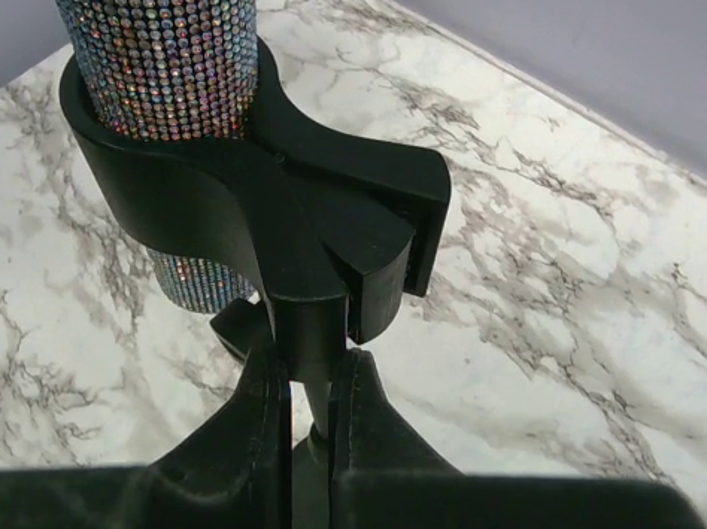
Does the clip at (236, 209) appear deeper in the image than pixel (436, 268)? (Y/N) Answer: N
Where along the depth axis is pixel (594, 176), counting from the camera? Give it in centimeters. Digits only. Answer: 50.7
How far does pixel (279, 219) lie from the point of view of this shot? Give it in centimeters. Digits only. Answer: 11.7
How far is the clip at (236, 209) away from the stand at (310, 336)? Give it in centimeters. Digits only. Answer: 3.0
Report the depth value at the stand at (310, 336). Give it in centimeters. Digits only. Answer: 11.6
How distant is pixel (491, 303) from pixel (683, 67)? Give it in centimeters. Digits only. Answer: 23.4
Could you check if pixel (272, 109) is closer to the camera than 6 cm? (Y/N) Answer: N
What's the distance to pixel (683, 67) from the camera position? Give it in centimeters. Digits only. Answer: 45.7
